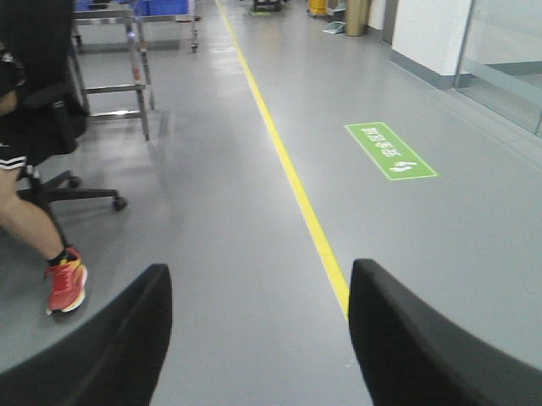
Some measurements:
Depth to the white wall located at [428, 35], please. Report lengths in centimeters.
The camera is 342.7 centimeters from the white wall located at [428, 35].

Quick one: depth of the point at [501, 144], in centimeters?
Somewhere near 244.2 centimeters.

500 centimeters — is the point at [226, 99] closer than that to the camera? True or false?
true

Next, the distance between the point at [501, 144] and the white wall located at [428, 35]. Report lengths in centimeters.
~139.8 centimeters

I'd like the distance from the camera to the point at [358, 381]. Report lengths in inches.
The point at [358, 381] sits about 46.3 inches away.

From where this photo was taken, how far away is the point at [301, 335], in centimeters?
Approximately 131.4 centimeters.

